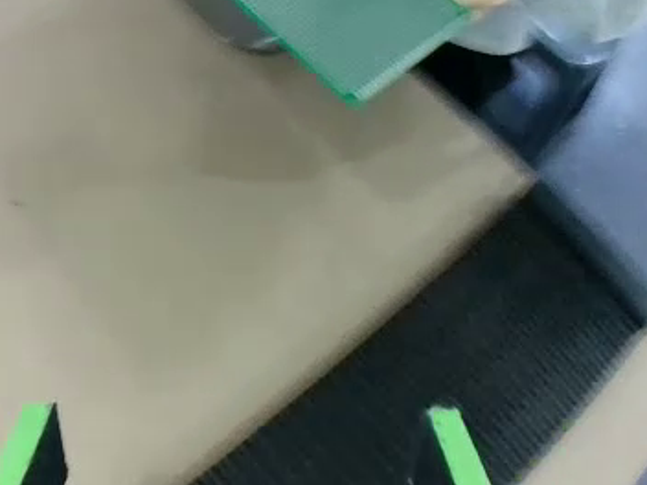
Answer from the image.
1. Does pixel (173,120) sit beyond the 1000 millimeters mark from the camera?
no
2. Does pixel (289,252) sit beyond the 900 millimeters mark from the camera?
no
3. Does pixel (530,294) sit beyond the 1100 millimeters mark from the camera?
no
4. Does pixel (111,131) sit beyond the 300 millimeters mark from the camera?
yes
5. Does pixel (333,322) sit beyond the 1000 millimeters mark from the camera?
no
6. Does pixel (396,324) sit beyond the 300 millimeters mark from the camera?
yes
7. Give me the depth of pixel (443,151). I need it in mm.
658 millimeters
